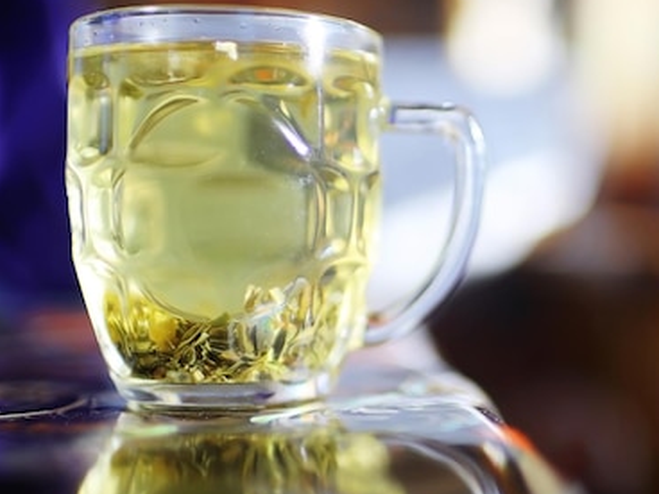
Relative to the camera, the mug handle sits at a depth of 54.6 cm.
From one end to the other, the mug base is roughly 5.3 cm.
